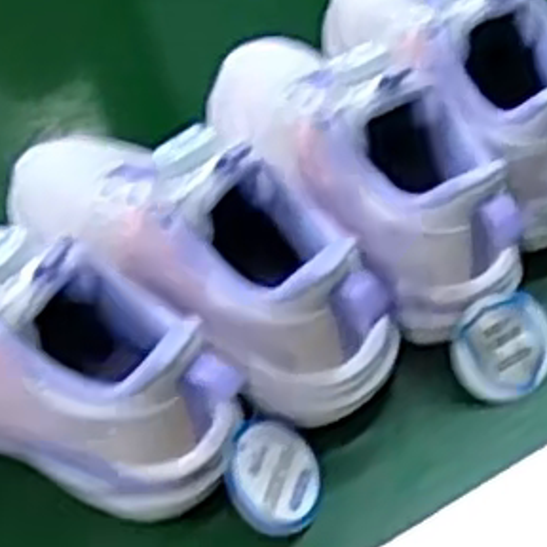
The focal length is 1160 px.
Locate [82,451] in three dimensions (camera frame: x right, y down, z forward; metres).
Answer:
(-0.082, 0.076, 0.494)

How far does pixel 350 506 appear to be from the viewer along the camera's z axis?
20.04 inches

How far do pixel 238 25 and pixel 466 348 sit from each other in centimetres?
30.1

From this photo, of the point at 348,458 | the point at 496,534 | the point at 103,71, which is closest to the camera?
the point at 496,534

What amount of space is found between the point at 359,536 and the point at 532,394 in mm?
110

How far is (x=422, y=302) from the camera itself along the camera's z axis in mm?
539

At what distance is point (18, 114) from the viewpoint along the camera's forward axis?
2.268 feet

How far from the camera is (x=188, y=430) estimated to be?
0.476 meters

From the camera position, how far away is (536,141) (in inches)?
21.04

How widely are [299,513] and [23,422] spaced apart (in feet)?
0.413

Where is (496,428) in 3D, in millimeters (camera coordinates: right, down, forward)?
(102, 71, 530)

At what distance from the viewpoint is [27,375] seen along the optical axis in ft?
1.553

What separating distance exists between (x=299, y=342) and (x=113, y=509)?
0.109m

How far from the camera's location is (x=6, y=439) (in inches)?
20.30

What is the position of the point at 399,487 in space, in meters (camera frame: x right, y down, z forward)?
(0.056, 0.095, 0.515)

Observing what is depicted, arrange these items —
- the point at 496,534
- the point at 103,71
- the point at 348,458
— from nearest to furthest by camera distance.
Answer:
the point at 496,534 → the point at 348,458 → the point at 103,71

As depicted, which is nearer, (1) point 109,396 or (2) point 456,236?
(1) point 109,396

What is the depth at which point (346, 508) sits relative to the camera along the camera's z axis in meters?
0.508

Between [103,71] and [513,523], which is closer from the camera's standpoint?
[513,523]

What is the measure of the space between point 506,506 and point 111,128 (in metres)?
0.343

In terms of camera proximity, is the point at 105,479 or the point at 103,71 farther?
the point at 103,71

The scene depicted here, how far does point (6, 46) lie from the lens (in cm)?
72.0

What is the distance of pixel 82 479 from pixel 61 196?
0.487 feet
